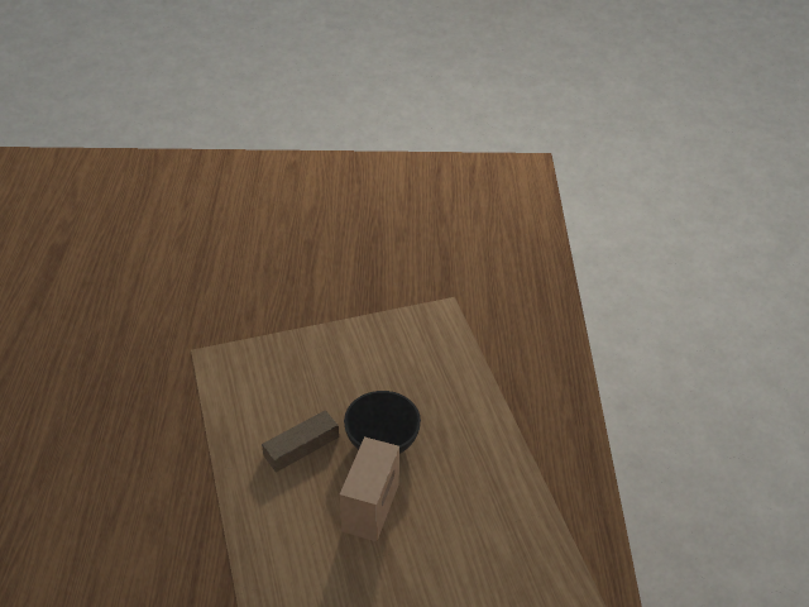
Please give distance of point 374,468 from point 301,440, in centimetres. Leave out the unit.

12.9

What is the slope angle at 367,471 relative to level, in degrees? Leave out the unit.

0

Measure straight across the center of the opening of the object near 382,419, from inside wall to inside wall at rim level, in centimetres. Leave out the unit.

8.8

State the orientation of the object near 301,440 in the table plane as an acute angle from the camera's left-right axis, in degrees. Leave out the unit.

36

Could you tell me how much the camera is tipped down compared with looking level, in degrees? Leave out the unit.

44

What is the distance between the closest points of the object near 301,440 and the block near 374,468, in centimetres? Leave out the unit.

6.6

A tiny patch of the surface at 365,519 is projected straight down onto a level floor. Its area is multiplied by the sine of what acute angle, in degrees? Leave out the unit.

0

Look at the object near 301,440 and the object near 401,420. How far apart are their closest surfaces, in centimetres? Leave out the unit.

1.2

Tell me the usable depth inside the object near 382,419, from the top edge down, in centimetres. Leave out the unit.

4.0

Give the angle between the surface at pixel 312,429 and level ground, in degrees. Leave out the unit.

1

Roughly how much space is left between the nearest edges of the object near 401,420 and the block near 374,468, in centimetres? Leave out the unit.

0.6

